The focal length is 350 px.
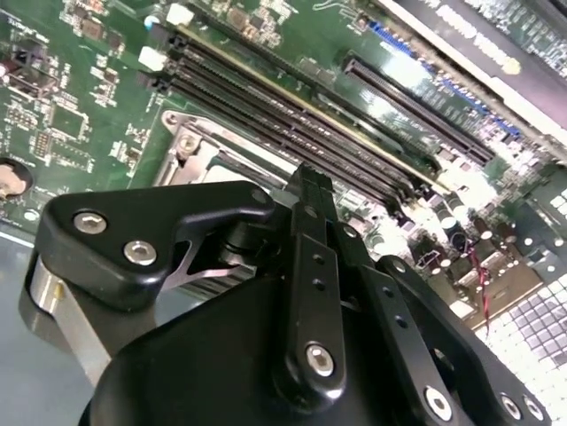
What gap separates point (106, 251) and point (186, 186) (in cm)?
3.5

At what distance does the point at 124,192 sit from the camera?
0.085 m

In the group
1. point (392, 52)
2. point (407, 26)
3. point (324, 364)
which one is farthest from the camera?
point (392, 52)

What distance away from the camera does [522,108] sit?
9.8 cm

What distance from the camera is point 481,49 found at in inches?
3.55

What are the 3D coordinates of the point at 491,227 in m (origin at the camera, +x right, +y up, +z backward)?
(0.126, -0.010, -0.211)

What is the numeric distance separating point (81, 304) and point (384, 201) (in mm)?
162

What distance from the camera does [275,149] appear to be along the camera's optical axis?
0.603ft

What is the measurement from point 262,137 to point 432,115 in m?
0.081

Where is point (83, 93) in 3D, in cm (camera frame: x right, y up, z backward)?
(-9.6, 5.7, -16.8)

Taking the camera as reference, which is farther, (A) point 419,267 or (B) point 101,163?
(A) point 419,267

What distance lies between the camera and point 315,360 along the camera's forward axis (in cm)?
6.2

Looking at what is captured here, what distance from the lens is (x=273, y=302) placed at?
0.080 metres

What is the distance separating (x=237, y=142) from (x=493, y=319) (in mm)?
179

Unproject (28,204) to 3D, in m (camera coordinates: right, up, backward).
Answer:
(-0.152, 0.004, -0.208)

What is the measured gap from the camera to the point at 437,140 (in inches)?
7.03

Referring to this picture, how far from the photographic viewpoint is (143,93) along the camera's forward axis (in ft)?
0.551

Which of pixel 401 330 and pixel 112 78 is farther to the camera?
pixel 112 78

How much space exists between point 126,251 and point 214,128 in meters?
0.116

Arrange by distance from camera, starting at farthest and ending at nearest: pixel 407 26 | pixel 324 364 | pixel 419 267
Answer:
pixel 419 267, pixel 407 26, pixel 324 364

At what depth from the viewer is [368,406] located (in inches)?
2.58

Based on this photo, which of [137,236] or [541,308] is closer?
[137,236]

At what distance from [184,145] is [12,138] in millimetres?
94
